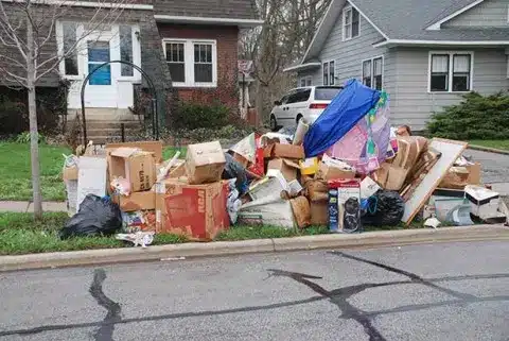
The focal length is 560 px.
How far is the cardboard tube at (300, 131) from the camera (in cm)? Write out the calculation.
Edges: (305, 117), (296, 145)
Actual size ≈ 43.1 cm
Size in the image = √((305 − 296)² + (145 − 117)²) = 29 px
Depth = focal length × actual size / size in the image = 560 × 43.1 / 29 = 832.3 cm
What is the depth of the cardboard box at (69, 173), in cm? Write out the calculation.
Edges: (62, 173), (78, 173)
Actual size ≈ 22.0 cm
Size in the image = 78 − 62 = 16 px
Depth = focal length × actual size / size in the image = 560 × 22.0 / 16 = 770.0 cm
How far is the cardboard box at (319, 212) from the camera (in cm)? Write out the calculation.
Edges: (319, 201), (319, 225)
Actual size ≈ 32.7 cm
Size in the image = 225 − 201 = 24 px
Depth = focal length × actual size / size in the image = 560 × 32.7 / 24 = 763.0 cm
